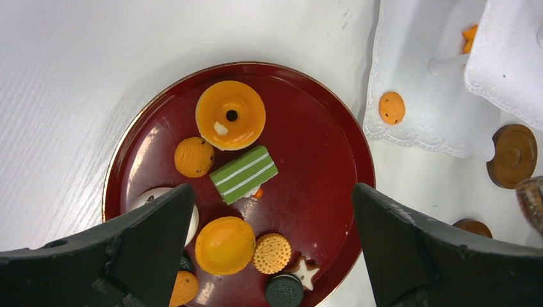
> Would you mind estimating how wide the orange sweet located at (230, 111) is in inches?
2.7
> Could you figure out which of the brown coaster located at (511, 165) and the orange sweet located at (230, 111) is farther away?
brown coaster
